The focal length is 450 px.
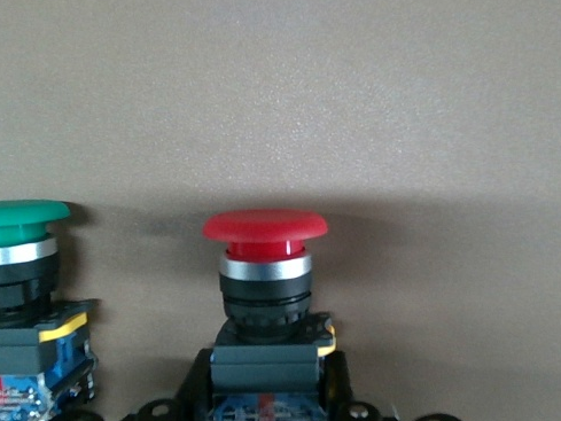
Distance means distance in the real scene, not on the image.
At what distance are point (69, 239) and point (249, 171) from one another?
0.072 m

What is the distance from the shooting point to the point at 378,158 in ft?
0.501

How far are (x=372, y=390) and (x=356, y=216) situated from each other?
6.4 cm

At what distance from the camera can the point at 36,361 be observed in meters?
0.141

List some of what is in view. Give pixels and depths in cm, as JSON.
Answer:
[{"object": "green button", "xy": [6, 283], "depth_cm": 14.3}, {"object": "red button", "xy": [265, 283], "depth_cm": 13.5}]

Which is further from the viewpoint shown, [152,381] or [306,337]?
[152,381]

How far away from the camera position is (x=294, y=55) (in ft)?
0.504

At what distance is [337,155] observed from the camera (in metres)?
0.154

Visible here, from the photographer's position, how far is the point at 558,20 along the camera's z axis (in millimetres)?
143

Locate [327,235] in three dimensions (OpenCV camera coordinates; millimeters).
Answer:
(17, 9, 157)

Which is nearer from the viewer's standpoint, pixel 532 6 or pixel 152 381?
pixel 532 6

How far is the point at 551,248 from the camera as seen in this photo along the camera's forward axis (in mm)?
148

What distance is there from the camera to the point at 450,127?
0.490ft

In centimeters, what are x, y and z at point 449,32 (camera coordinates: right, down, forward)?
(5.7, -6.0, 14.7)

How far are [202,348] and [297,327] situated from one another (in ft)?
0.118

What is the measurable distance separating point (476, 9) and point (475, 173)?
55mm

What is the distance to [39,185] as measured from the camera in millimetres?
167
